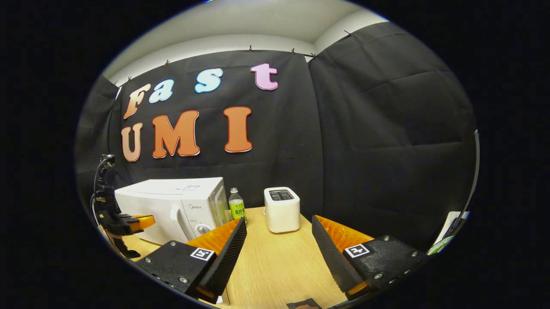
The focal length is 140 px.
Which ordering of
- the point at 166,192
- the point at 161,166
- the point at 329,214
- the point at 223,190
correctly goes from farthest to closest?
the point at 329,214 > the point at 161,166 > the point at 223,190 > the point at 166,192

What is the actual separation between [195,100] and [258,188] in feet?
2.409

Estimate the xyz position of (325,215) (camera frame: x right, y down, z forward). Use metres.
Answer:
(0.352, 0.468, 0.858)

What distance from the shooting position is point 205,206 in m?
0.283

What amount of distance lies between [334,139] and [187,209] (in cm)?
85.1

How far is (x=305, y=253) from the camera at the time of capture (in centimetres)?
30.8

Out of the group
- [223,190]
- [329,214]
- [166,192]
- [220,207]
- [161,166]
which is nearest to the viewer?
[166,192]

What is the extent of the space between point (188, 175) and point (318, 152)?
82.2cm

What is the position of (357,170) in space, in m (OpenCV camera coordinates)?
(0.450, 0.079, 0.665)

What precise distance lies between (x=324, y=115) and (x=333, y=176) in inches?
18.68

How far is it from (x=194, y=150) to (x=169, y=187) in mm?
394

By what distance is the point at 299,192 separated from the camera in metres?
0.840

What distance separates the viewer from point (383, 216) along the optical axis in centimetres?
48.2

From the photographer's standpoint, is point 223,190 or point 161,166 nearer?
point 223,190

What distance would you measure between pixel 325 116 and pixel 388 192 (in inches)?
26.50

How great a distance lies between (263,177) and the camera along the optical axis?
78.7 centimetres

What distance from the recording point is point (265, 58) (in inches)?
31.16

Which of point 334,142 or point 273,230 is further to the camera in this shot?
point 334,142

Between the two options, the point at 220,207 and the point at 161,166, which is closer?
the point at 220,207

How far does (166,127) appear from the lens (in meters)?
0.635

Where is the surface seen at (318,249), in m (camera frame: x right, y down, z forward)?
(0.128, 0.319, 0.320)

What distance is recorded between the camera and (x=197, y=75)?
670 millimetres

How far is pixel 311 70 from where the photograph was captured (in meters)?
0.929
